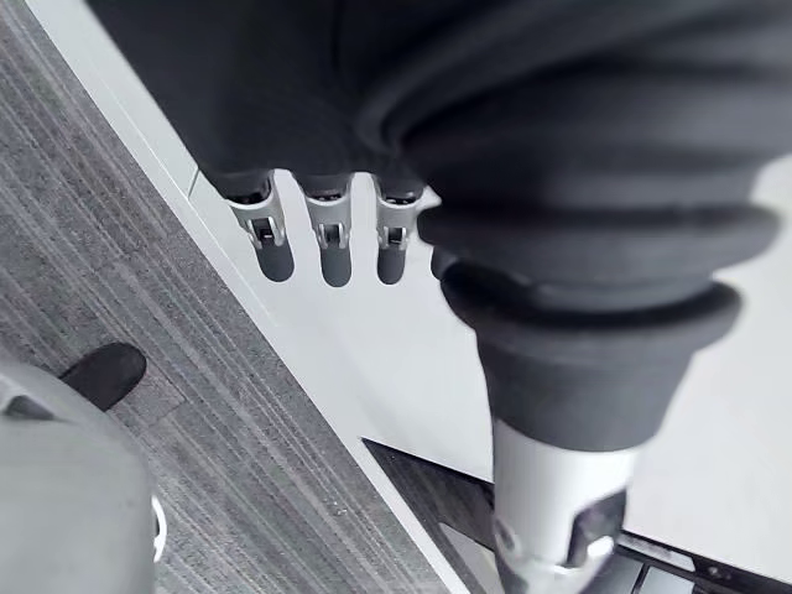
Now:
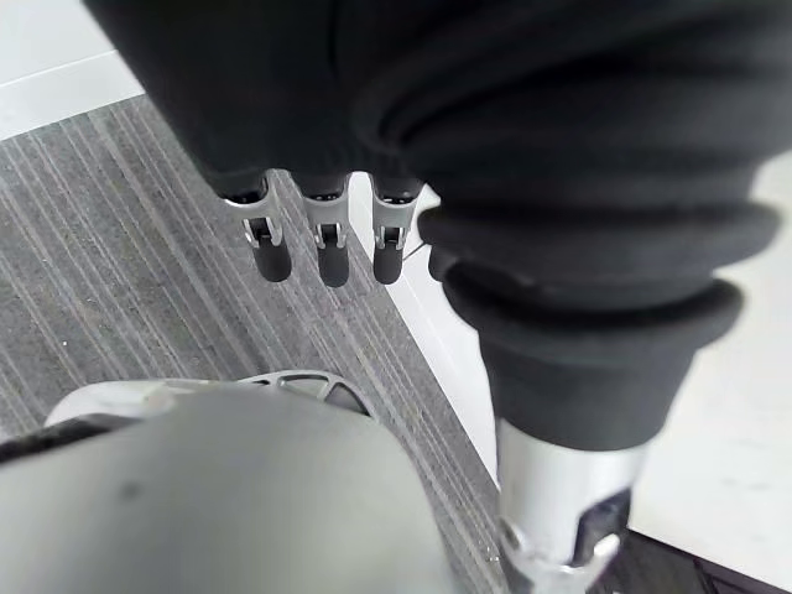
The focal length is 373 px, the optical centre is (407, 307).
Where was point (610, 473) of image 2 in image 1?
on the gripper
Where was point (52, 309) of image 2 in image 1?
out of view
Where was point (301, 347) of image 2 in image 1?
[65, 306]
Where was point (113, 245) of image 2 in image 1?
out of view
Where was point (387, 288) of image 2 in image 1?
[186, 234]
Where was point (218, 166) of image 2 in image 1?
on the gripper
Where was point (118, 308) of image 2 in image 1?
out of view
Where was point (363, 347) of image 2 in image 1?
[158, 303]
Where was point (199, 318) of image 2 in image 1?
out of view
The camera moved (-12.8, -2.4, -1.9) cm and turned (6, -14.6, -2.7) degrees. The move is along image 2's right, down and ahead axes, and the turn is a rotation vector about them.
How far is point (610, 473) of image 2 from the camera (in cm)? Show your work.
Match in image 1: it moves with the camera, so can't triangulate
Depth by eye ≈ 6.3 cm
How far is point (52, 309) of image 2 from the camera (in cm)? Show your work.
Match in image 1: out of view, so can't triangulate
Depth by eye ≈ 45.4 cm
